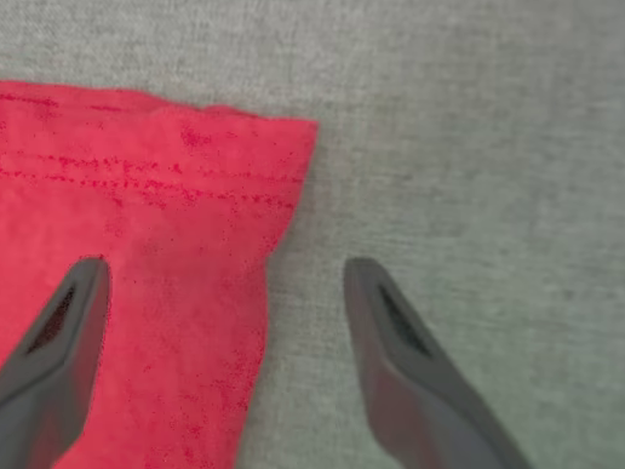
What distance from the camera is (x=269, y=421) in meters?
0.12

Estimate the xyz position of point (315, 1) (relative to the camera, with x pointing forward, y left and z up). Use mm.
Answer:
(127, 0, 49)

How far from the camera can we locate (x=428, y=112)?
12.5cm

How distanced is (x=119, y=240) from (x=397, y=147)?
0.201ft

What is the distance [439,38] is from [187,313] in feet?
0.25

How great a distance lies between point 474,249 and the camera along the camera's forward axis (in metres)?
0.12

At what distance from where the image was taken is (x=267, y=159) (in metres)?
0.12

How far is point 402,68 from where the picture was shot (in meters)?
0.13

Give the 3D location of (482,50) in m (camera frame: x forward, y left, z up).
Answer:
(0.126, -0.034, 0.037)

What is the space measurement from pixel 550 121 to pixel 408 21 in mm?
34

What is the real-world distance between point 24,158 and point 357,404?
3.51 inches

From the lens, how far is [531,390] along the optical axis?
0.12m

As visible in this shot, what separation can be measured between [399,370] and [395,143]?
5.5 cm

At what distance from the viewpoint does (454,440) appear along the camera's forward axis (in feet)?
0.25

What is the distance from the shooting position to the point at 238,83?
12.6cm

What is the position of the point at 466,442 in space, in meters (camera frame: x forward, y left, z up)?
(0.075, -0.019, -0.025)

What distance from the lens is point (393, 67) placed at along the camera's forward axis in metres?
0.13
